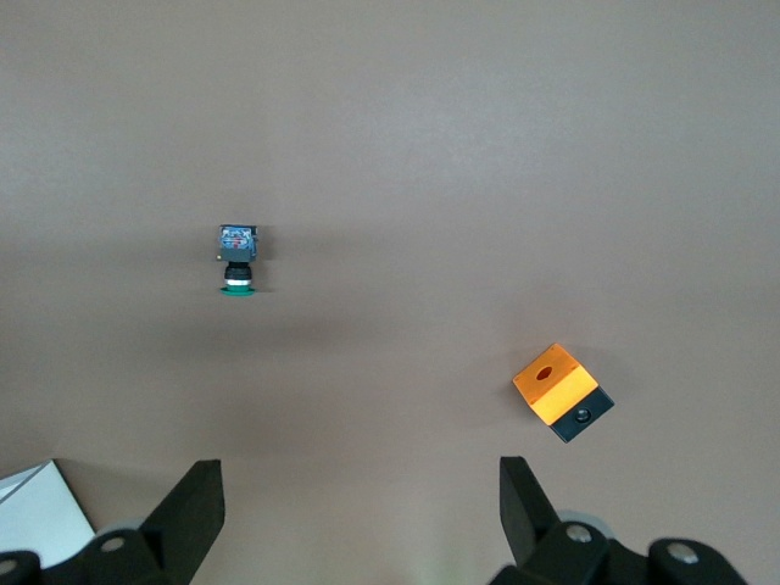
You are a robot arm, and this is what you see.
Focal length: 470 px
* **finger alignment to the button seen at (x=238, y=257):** 15 centimetres to the left; 6 centimetres up
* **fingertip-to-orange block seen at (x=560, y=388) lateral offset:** 20 centimetres to the right
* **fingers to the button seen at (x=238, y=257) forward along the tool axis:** 36 centimetres
